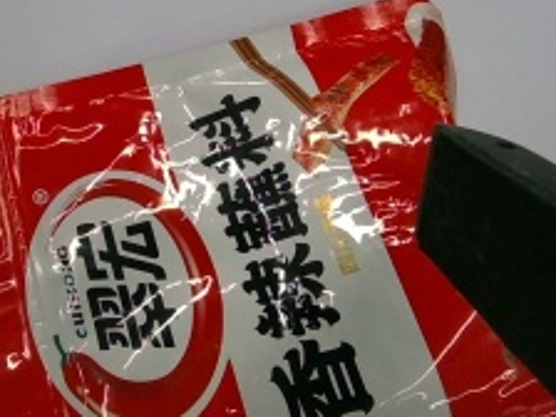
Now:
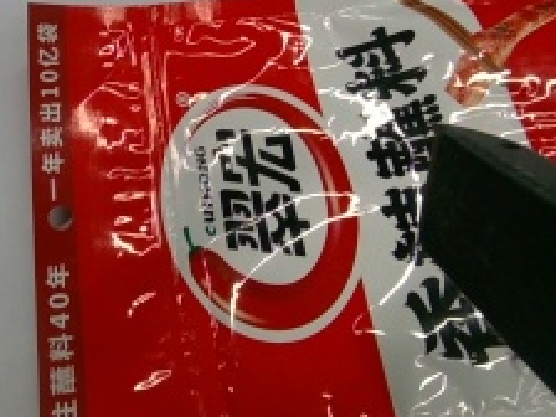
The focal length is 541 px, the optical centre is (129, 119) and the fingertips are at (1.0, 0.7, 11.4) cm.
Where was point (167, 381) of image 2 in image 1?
out of view
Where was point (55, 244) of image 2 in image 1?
out of view
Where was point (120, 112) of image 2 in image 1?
out of view
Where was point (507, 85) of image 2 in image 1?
[345, 148]
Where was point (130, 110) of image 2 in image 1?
out of view
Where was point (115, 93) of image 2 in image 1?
out of view
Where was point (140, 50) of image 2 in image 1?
out of view
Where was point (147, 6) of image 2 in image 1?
out of view
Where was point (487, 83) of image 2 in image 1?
[328, 145]
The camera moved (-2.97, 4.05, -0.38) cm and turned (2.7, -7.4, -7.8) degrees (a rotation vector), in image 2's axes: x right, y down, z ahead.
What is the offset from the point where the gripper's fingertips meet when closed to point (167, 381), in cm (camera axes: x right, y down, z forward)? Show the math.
In image 1: out of view, so can't triangulate
Estimated depth ≈ 15.8 cm
Right of the camera = (x - centre x) * depth / focal length = (167 - 129) * 15.8 / 541 = 1.1 cm
Down from the camera = (y - centre y) * depth / focal length = (381 - 119) * 15.8 / 541 = 7.7 cm
From the fingertips = (right, down, depth) - fingertips = (1.1, 7.7, 15.8) - (1.0, 0.7, 11.4) = (0.1, 7.0, 4.4) cm
If I closed now, would that point be between the fingertips? no
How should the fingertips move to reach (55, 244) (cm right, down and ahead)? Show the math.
In image 1: out of view, so can't triangulate
Estimated depth ≈ 17.4 cm
Right of the camera = (x - centre x) * depth / focal length = (55 - 129) * 17.4 / 541 = -2.4 cm
Down from the camera = (y - centre y) * depth / focal length = (244 - 119) * 17.4 / 541 = 4.0 cm
From the fingertips = (right, down, depth) - fingertips = (-2.4, 4.0, 17.4) - (1.0, 0.7, 11.4) = (-3.4, 3.3, 6.0) cm
If I closed now, would that point be between the fingertips? no
